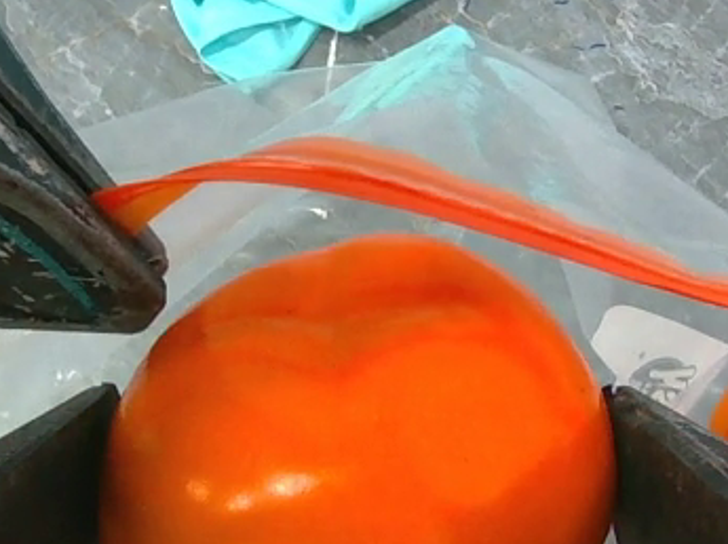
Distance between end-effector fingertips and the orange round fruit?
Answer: 43 mm
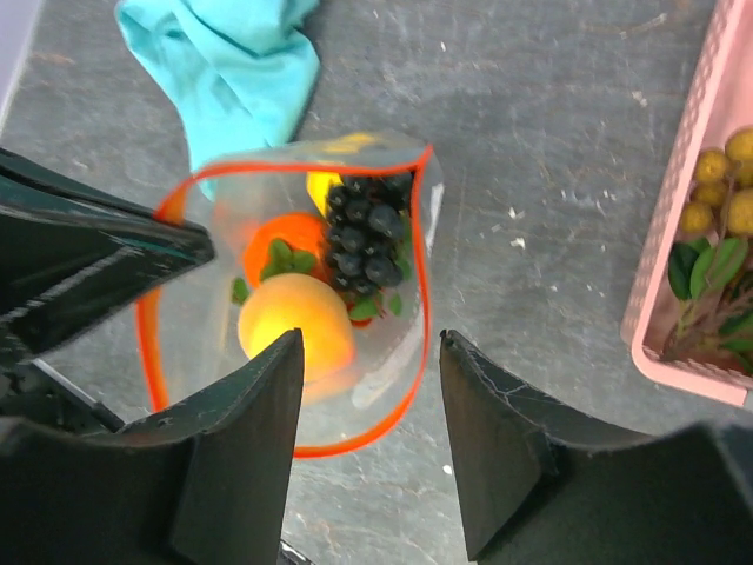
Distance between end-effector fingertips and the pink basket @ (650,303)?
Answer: 212 mm
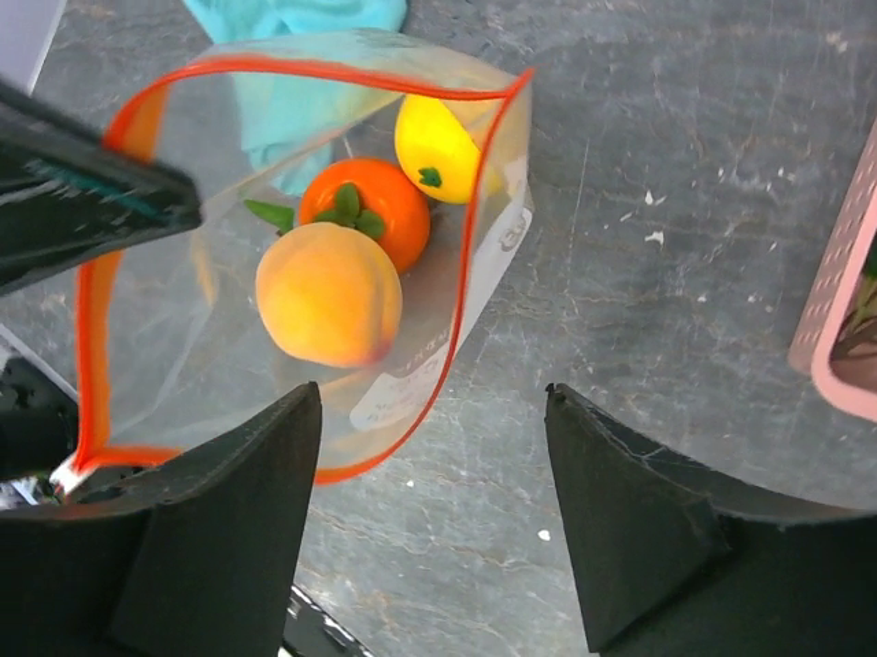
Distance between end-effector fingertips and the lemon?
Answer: 192 mm
